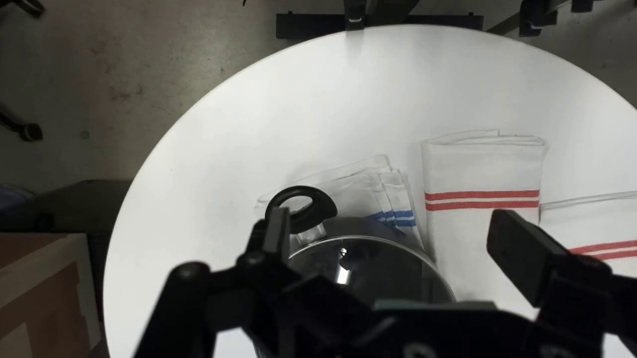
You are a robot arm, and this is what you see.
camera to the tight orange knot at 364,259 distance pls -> I don't see any tight orange knot in this image.
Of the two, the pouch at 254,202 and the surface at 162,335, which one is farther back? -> I don't see any pouch in this image.
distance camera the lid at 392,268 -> Estimated at 43.1cm.
